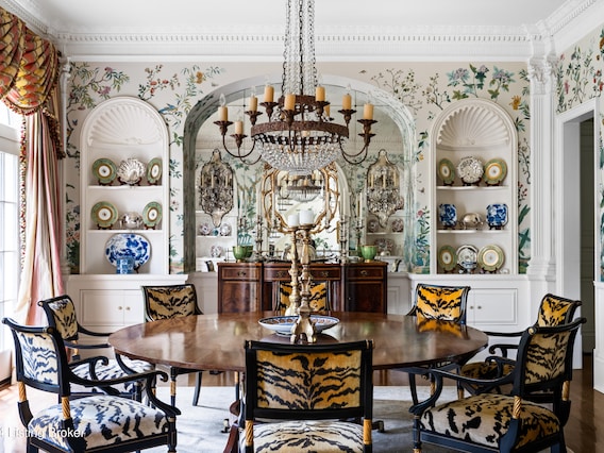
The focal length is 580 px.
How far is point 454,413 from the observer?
8.29 ft

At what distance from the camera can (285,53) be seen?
510 centimetres

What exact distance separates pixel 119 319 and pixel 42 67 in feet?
7.63

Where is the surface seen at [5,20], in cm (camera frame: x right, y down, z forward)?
(-211, -147, 413)

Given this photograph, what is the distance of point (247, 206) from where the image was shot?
19.9ft

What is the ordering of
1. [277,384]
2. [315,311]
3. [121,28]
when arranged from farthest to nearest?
[121,28], [315,311], [277,384]

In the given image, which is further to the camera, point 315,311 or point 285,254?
point 285,254

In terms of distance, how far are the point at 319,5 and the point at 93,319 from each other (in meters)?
3.49

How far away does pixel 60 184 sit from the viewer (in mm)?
5388

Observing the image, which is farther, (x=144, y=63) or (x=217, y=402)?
(x=144, y=63)

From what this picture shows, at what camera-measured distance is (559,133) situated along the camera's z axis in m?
5.29

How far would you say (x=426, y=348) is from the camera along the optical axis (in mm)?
2707

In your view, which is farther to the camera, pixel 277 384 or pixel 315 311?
pixel 315 311

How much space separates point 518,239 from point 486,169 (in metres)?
0.76

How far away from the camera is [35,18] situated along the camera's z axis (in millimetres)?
4931

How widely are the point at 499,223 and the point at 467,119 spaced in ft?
3.50

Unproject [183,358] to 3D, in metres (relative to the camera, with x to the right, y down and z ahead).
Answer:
(-0.51, 0.57, 2.47)

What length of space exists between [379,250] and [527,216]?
1486 millimetres

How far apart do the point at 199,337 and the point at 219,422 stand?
101cm

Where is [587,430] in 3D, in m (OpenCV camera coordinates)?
(1.77, 1.26, 3.57)

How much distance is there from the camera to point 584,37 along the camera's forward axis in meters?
4.81

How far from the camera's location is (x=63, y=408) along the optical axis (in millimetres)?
2361

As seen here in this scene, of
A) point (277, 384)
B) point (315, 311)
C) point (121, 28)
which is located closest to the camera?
point (277, 384)
